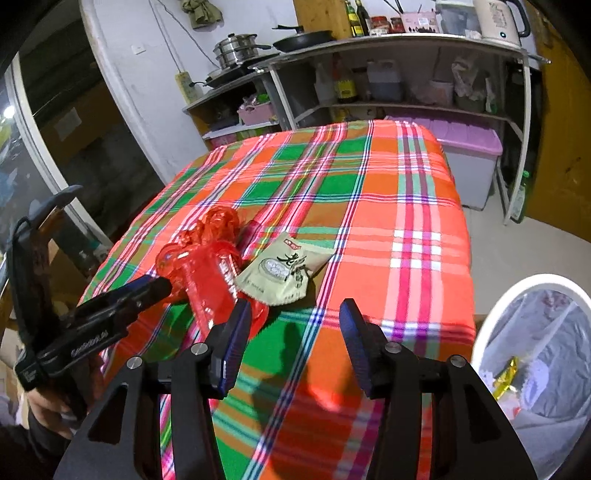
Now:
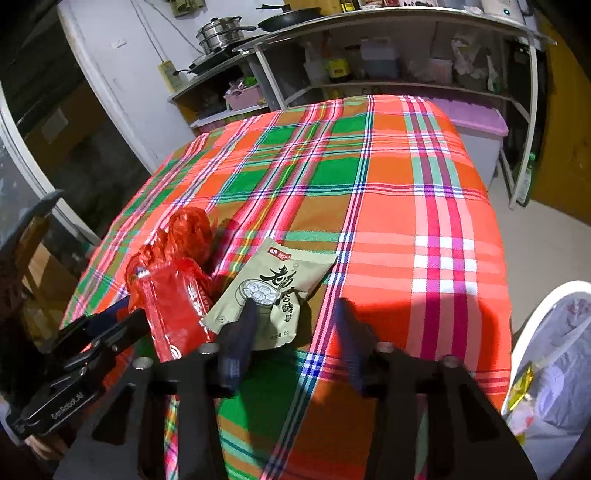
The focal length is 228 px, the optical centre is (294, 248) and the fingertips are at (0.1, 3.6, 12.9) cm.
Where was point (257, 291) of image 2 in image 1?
[274, 267]
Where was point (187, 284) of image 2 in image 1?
[219, 262]
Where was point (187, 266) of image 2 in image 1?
[221, 247]
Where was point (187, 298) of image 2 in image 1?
[219, 272]
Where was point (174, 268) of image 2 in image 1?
[209, 250]
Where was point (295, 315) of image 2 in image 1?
[304, 284]
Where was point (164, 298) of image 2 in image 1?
[199, 272]
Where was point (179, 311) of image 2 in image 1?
[212, 282]
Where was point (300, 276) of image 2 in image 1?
[309, 259]
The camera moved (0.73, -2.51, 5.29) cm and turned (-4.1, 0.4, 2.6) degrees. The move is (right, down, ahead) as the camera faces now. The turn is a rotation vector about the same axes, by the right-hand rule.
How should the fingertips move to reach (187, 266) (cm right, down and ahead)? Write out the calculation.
Same point in image 1: (221, 247)
Lens distortion: too large to triangulate
Depth by eye: about 14.2 cm
Right of the camera: about -7.2 cm
Down from the camera: about 1.2 cm
Offset = (right, down, depth) - fingertips = (-7.2, 1.2, 14.2) - (0.1, 3.6, 12.9) = (-7.3, -2.4, 1.3) cm
Is that point where the fingertips would close? no
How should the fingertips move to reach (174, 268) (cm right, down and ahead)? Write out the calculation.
Same point in image 1: (209, 250)
Lens distortion: too large to triangulate
Depth by eye: about 14.3 cm
Right of the camera: about -8.4 cm
Down from the camera: about 1.4 cm
Offset = (right, down, depth) - fingertips = (-8.4, 1.4, 14.3) - (0.1, 3.6, 12.9) = (-8.5, -2.2, 1.4) cm
Is that point where the fingertips would close? no
